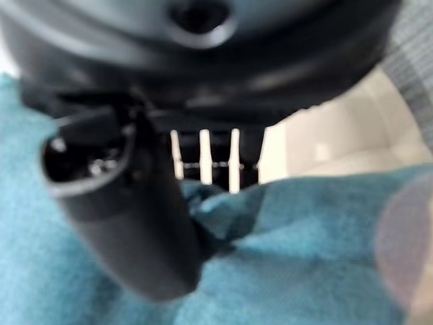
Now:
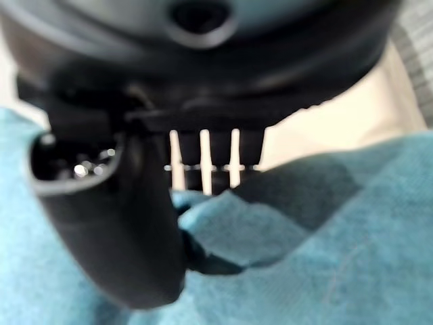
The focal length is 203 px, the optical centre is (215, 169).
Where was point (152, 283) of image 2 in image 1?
on the gripper
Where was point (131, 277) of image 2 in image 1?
on the gripper
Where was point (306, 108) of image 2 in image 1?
on the gripper
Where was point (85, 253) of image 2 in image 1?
on the gripper
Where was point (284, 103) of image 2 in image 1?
on the gripper
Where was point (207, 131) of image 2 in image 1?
on the gripper
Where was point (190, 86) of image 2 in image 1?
on the gripper
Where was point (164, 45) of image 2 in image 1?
on the gripper
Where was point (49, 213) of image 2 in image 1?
on the gripper
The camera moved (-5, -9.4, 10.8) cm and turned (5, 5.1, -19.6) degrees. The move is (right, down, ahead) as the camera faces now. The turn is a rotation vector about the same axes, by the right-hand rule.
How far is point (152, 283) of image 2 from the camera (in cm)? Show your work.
Match in image 1: it moves with the camera, so can't triangulate
Depth ≈ 7.4 cm
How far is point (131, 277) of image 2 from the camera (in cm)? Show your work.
Match in image 1: it moves with the camera, so can't triangulate
Depth ≈ 6.9 cm
